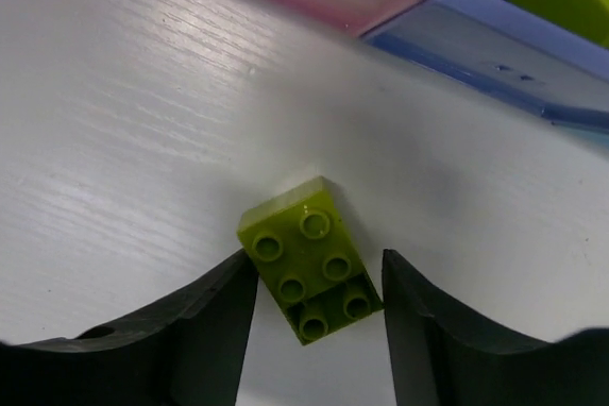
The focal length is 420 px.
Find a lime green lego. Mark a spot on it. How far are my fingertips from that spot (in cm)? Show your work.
Where the fingertips would meet: pixel (318, 259), depth ≈ 14.9 cm
Lime green lego: pixel (309, 266), depth ≈ 13.1 cm
Ahead = object depth - fingertip depth = 13.1 - 14.9 = -1.8 cm
Right of the fingertips ≈ -0.2 cm
Down from the fingertips ≈ 0.0 cm
Distance = √(ahead² + right² + down²) = √((-1.8)² + (-0.2)² + 0.0²) = 1.8 cm
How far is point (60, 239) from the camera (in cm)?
14.2
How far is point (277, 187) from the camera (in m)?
0.144
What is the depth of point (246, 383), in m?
0.165
